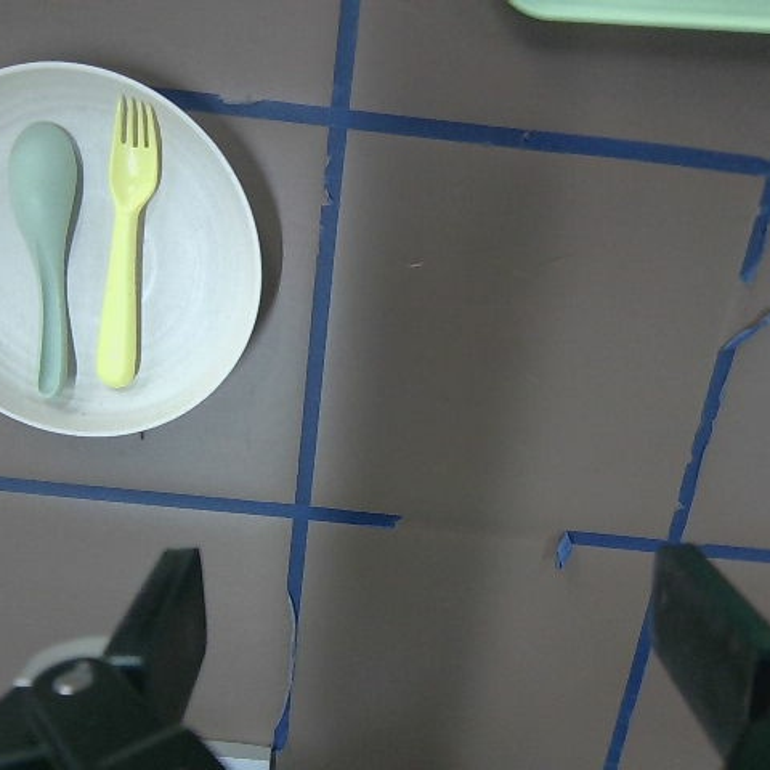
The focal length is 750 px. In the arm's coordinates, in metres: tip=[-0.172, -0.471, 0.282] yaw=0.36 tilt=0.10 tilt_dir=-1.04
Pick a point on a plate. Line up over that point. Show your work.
Plate: pixel (190, 241)
Spot straight below the gripper: (394, 300)
Offset right in the image ~ -0.115 m
Offset up in the image ~ 0.036 m
Image right, in the arm's axes = (cos(yaw), sin(yaw)) = (cos(0.36), sin(0.36)) = (0.936, 0.352)
Image up, in the arm's axes = (-sin(yaw), cos(yaw)) = (-0.352, 0.936)
Move = offset right * image right + offset up * image up = -0.115 * (0.936, 0.352) + 0.036 * (-0.352, 0.936) = (-0.120, -0.007) m
Goal = tip + move = (-0.172, -0.471) + (-0.120, -0.007) = (-0.292, -0.478) m
Length of the move = sqrt((-0.120)**2 + (-0.007)**2) = 0.120 m
Already lined up (within 0.02 m)? 0.120 >= 0.02, so no
